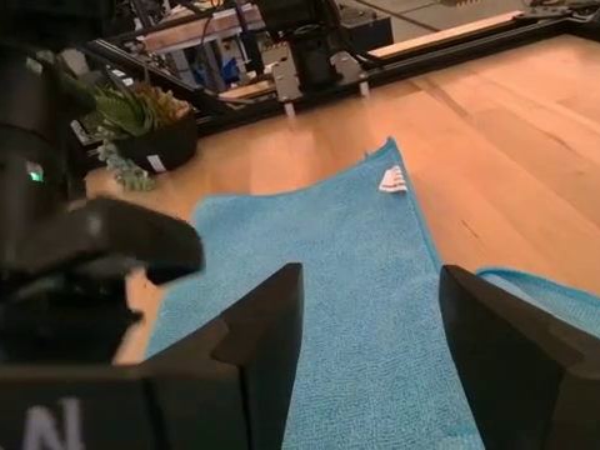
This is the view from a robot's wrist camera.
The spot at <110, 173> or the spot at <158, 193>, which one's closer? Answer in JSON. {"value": "spot at <158, 193>"}
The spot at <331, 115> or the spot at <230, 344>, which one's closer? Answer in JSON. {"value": "spot at <230, 344>"}
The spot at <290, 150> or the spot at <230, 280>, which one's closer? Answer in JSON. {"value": "spot at <230, 280>"}
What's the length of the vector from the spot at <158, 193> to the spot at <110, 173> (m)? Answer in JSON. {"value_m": 0.129}
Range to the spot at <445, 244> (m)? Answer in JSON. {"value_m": 0.277}
